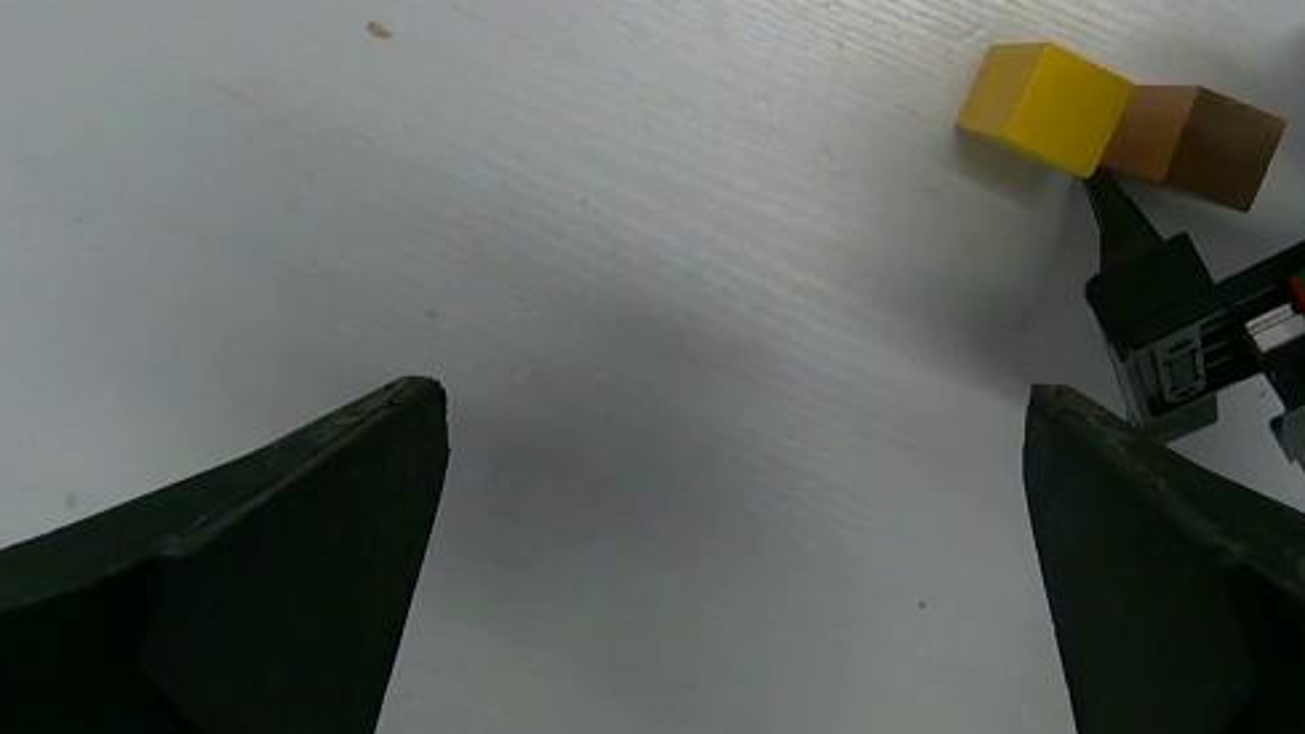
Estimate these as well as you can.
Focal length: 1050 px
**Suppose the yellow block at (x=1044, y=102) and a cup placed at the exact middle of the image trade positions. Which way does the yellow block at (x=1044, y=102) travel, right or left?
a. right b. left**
b. left

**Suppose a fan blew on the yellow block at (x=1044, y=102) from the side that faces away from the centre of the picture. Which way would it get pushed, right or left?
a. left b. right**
a. left

